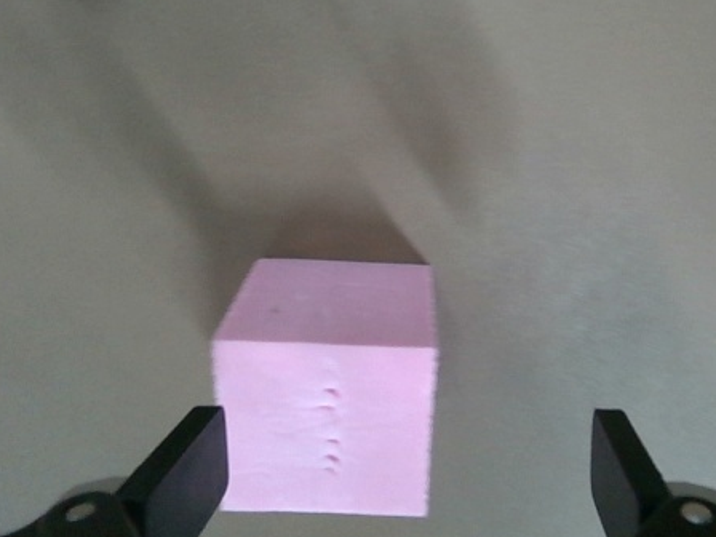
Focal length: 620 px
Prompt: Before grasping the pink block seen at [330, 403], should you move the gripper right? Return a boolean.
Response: False

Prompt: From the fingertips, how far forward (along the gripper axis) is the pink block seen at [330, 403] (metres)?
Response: About 0.015m.

